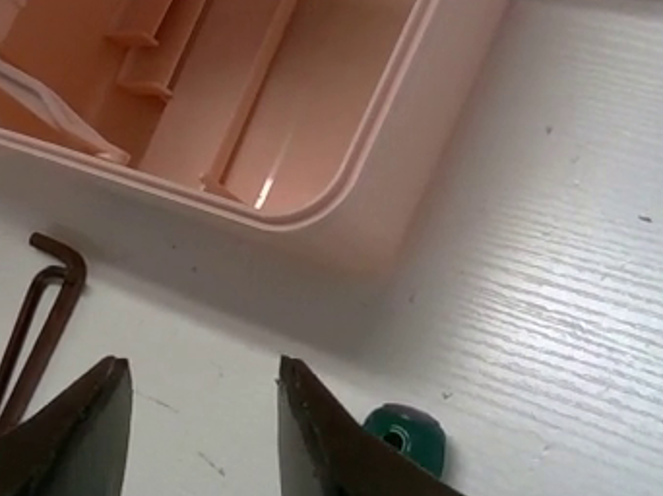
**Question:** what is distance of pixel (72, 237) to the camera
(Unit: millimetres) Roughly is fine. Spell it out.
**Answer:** three hundred seventy-seven millimetres

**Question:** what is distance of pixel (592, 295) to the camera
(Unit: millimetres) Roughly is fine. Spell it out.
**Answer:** two hundred ninety-five millimetres

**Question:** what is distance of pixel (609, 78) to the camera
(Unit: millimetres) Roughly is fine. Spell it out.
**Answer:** three hundred twenty millimetres

